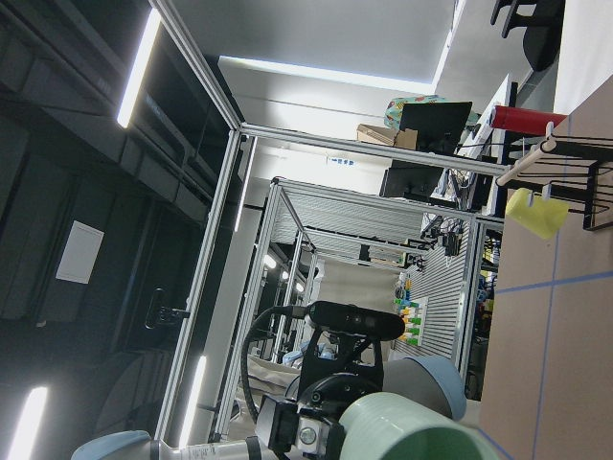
- Compute the norm of the vector from the surface at 225,101 to the surface at 461,326. Answer in m.
- 1.32 meters
- Figure out whether the surface at 461,326 or the surface at 225,101 is nearer the camera.
- the surface at 225,101
- What depth would a depth sensor at the camera report for the surface at 578,436 (m)?
- 0.76 meters
- At what distance from the camera does the surface at 6,53 appear (m)?
- 2.57 meters
- Work out how far the surface at 511,18 is from the surface at 339,425. Answer in m.
- 2.82 meters
- Camera-to-surface at 540,234 range (m)?
- 0.81 meters
- Which sits in front relative to the camera, the surface at 511,18 or the surface at 339,425?
- the surface at 339,425
